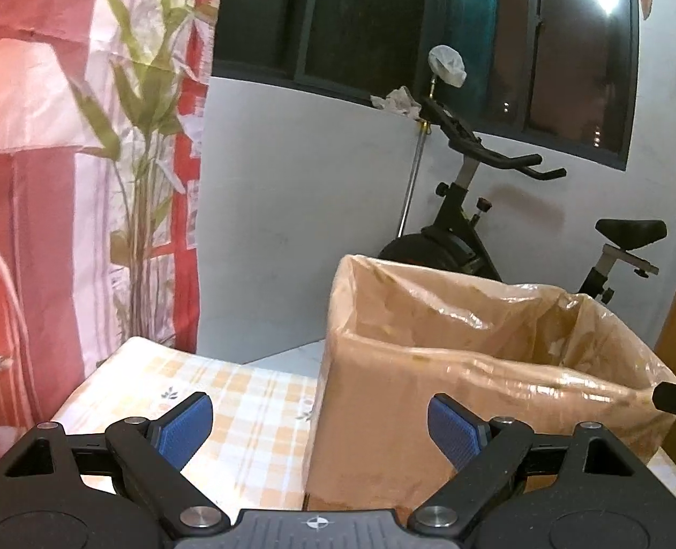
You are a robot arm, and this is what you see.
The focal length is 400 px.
What is the depth value of the surface at (196, 423) (centimetres)? Leave out the unit.
=> 11.3
I'd like to know how much farther the surface at (183, 167) is than the surface at (511, 363) from where the camera is. In centimetres, please. Leave out the unit.
=> 48.8
Could you estimate how much farther the surface at (320, 81) is from the camera than the surface at (228, 195) (centimetres)? Leave out the unit.
=> 24.1
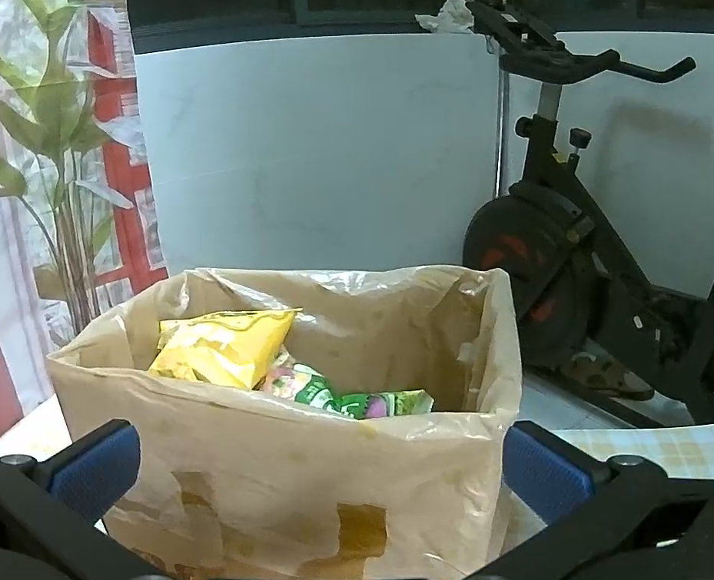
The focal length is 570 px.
What is the depth value of the surface at (587, 187) (centimetres)? Leave out the unit.
=> 154.1
I'd like to know how much farther the surface at (300, 143) is than the surface at (150, 137) from where the camera is. In centimetres, please. Leave out the unit.
=> 22.0
